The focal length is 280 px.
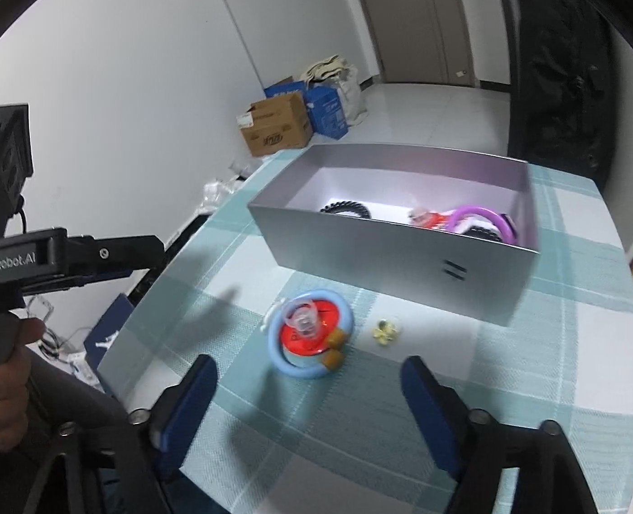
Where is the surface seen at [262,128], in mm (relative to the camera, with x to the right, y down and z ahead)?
(-222, -547, 1079)

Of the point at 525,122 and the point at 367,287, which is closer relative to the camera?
the point at 367,287

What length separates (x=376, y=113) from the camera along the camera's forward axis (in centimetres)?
157.9

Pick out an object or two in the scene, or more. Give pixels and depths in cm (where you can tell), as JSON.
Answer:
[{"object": "red-and-white charm", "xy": [425, 217], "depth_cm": 20.4}, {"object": "red toy", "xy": [310, 334], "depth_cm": 15.8}, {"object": "purple ring", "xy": [479, 216]}, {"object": "black coil band", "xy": [348, 207]}, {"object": "small yellow charm", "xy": [385, 330], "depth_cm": 15.5}, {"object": "grey open box", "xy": [399, 259], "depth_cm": 15.0}]

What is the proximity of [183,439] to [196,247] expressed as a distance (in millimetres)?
247

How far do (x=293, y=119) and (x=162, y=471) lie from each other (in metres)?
1.162

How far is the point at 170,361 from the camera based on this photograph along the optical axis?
18.6cm

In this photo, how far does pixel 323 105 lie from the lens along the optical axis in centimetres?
120.9

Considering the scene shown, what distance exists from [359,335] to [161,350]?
0.528ft

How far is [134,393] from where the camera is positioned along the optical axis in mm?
171

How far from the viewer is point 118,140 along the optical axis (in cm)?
74.2

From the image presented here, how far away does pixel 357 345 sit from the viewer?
0.161 metres

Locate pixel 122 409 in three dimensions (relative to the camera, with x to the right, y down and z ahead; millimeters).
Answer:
(-159, 120, 161)

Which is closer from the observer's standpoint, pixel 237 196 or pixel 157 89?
pixel 237 196

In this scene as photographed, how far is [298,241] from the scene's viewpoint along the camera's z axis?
7.42 inches

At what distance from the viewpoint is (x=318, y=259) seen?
0.626 ft

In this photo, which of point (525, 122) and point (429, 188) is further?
point (525, 122)

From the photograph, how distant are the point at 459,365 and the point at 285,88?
54.51 inches
